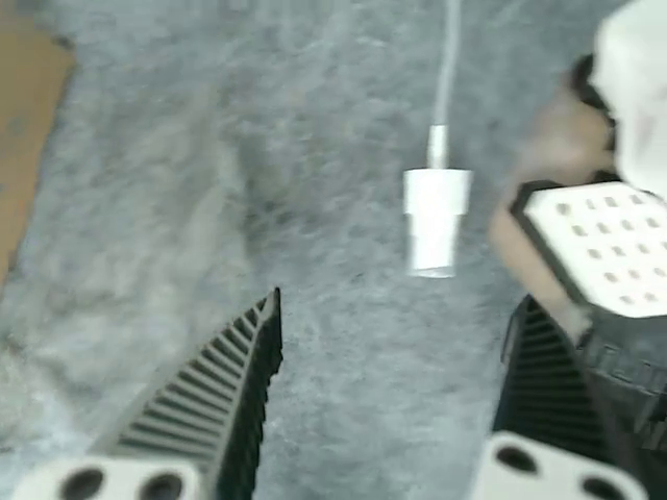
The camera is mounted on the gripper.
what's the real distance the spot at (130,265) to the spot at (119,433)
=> 13.0 cm
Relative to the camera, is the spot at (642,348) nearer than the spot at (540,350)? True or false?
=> false
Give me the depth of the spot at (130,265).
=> 20.1 cm
